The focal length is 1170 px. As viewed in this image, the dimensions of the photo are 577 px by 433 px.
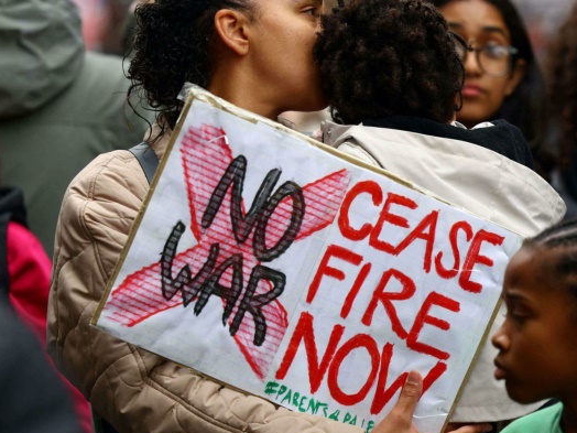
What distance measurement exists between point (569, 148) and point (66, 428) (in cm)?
330

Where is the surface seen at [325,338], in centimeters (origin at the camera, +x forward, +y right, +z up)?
(231, 7, -24)

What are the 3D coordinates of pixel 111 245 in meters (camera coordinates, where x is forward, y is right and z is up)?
(2.34, -0.36, -0.06)

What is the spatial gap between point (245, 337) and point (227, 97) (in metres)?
0.66

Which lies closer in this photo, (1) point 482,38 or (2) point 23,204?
(2) point 23,204

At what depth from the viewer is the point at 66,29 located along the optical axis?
416cm

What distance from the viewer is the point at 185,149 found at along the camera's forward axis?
7.34 feet

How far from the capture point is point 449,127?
249cm

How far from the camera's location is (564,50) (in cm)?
424

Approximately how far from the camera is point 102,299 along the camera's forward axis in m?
2.20

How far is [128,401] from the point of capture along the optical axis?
2314 mm

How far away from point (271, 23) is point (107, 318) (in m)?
0.83

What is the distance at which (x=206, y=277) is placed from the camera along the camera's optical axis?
88.9 inches

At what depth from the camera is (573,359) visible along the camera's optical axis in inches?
86.8

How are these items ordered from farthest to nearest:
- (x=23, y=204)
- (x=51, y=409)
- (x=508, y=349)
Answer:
(x=23, y=204) → (x=508, y=349) → (x=51, y=409)

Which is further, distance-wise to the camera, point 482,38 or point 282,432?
point 482,38

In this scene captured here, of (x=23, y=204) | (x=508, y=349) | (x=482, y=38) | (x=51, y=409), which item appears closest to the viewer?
(x=51, y=409)

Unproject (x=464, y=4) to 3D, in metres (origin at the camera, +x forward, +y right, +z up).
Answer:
(4.44, 0.67, 0.80)

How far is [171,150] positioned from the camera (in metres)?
2.23

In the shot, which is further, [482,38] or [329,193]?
[482,38]

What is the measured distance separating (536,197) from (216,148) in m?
0.72

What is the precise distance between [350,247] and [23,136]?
2074 mm

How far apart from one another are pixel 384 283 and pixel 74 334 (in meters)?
0.64
